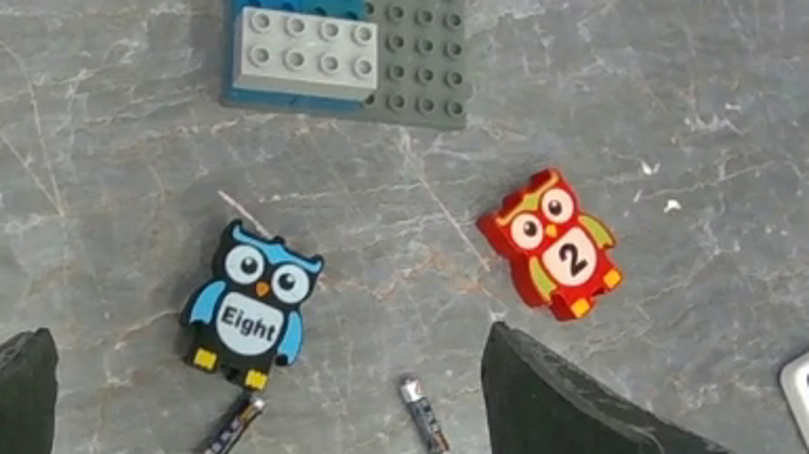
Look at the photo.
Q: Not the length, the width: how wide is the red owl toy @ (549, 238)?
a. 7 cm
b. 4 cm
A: a. 7 cm
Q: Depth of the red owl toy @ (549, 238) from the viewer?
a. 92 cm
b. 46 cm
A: b. 46 cm
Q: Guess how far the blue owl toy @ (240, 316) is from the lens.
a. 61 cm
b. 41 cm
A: b. 41 cm
